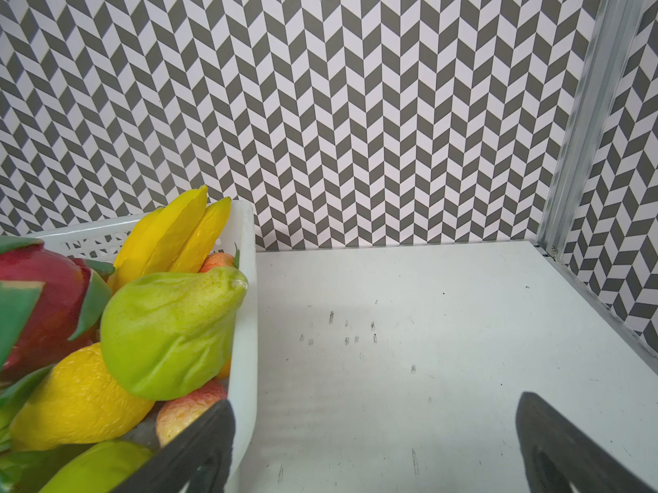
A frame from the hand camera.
Judging by depth only, is the spot at pixel (503,407) nearer to the viewer than the spot at pixel (546,301)?
1) Yes
2) No
1)

the depth at the spot at pixel (493,273)?
1) 67.9 cm
2) 35.3 cm
3) 18.4 cm
2)

How far is the spot at pixel (417,393) to the spot at pixel (227,312)?
1) 26.0 cm
2) 17.8 cm
2)

What's the depth of the spot at pixel (417,393) in this frame?
1) 23.6 cm
2) 8.6 cm
3) 14.2 cm
1)

Depth check: is the spot at pixel (227,312) in front of the spot at pixel (34,225) from the camera's point of view?
1) No
2) Yes
2)

The spot at pixel (546,301) is how far from the spot at pixel (34,225)?
1) 82.7 cm
2) 116.1 cm
1)

